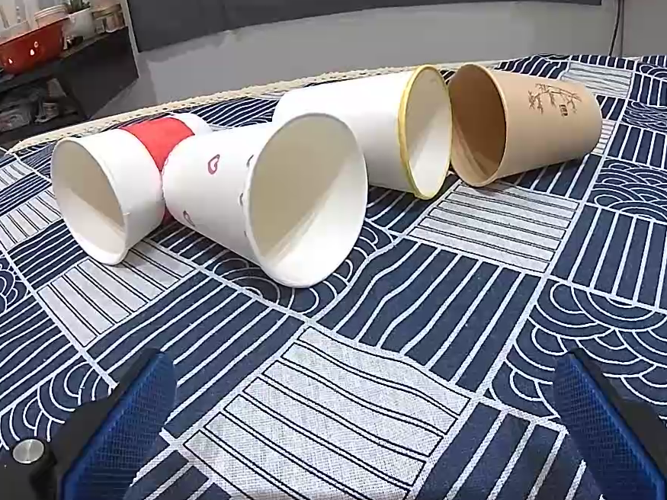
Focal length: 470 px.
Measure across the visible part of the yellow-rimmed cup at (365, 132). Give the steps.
True size ~ 5.8 cm
Endpoints: (356, 78), (375, 185)
Size in pixels = sqrt((375 - 356)**2 + (185 - 78)**2) = 109 px
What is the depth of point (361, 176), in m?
0.224
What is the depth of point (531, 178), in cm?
27.5
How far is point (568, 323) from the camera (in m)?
0.173
